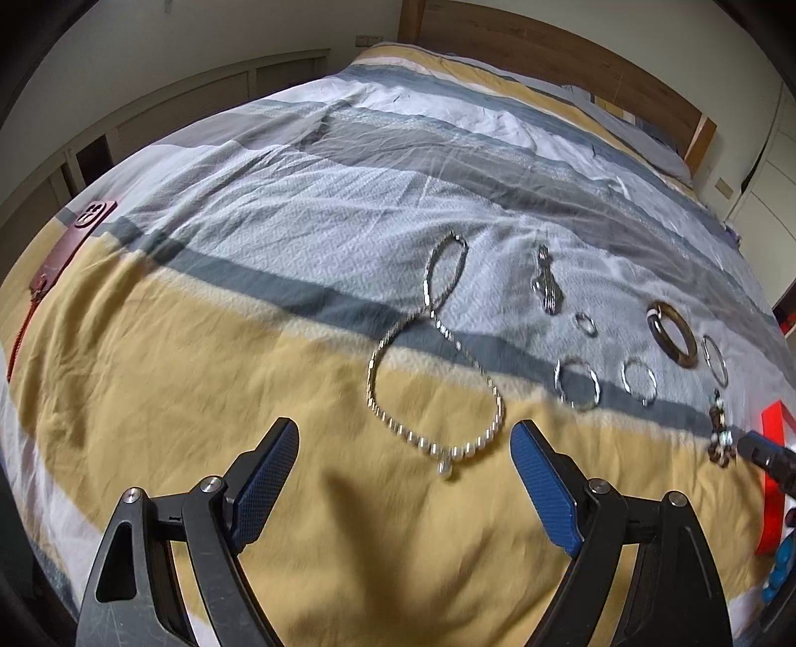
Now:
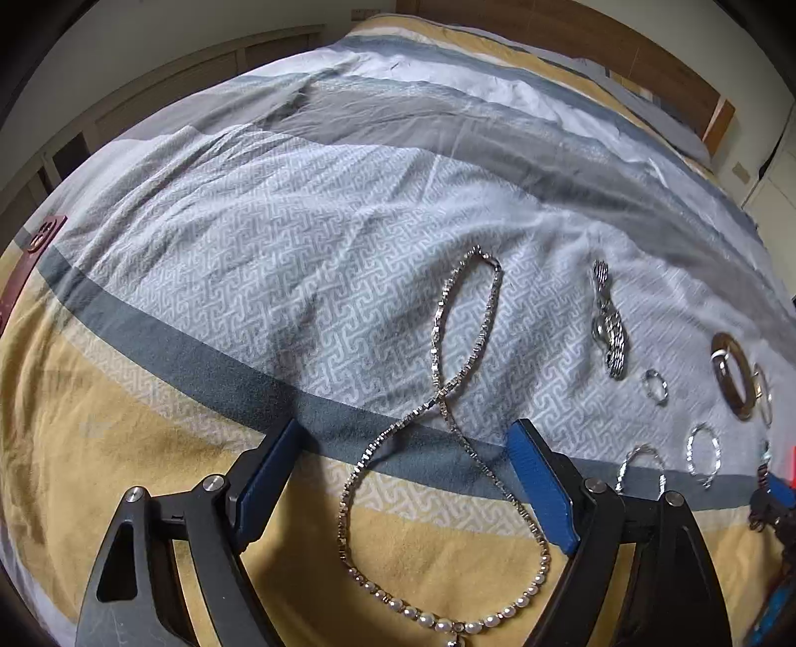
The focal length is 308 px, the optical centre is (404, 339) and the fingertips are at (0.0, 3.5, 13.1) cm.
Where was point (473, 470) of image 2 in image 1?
[454, 349]
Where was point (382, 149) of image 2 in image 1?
[389, 171]
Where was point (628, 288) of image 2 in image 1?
[565, 264]
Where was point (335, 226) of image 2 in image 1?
[362, 216]
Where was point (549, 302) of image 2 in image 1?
[499, 265]
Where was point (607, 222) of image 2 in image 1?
[557, 223]
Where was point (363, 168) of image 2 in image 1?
[377, 184]
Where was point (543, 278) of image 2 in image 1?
[496, 251]
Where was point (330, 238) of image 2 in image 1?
[360, 223]
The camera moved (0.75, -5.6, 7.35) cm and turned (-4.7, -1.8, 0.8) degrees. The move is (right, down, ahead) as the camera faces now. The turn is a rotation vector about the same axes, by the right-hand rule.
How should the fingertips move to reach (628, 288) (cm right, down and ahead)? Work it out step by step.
Match in image 1: (565, 264)
Lens distortion: too large to triangulate
Estimated depth ≈ 15.8 cm
Right of the camera ≈ 14.4 cm
Down from the camera ≈ -3.3 cm
Offset = (right, down, depth) − fingertips = (14.4, -3.3, 15.8) − (0.0, 3.5, 13.1) = (14.4, -6.8, 2.7) cm
Would closing now pinch that exact spot? no
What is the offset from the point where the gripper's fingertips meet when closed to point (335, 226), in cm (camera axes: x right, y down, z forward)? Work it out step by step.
Match in image 1: (362, 216)
Lens distortion: too large to triangulate
Estimated depth ≈ 14.6 cm
Right of the camera ≈ -3.5 cm
Down from the camera ≈ -5.8 cm
Offset = (right, down, depth) − fingertips = (-3.5, -5.8, 14.6) − (0.0, 3.5, 13.1) = (-3.5, -9.3, 1.5) cm
Would closing now pinch that exact spot? no
